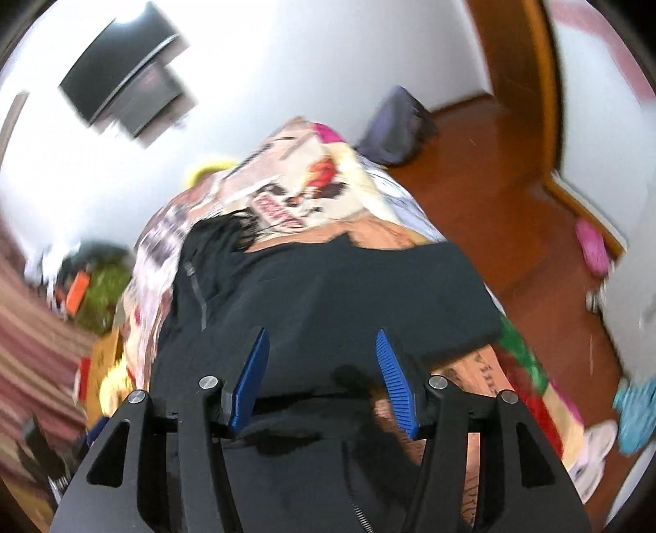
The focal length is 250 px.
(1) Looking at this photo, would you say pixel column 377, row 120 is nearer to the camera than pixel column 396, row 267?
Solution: no
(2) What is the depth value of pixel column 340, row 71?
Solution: about 43.4 inches
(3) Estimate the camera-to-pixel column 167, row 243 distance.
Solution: about 26.4 inches
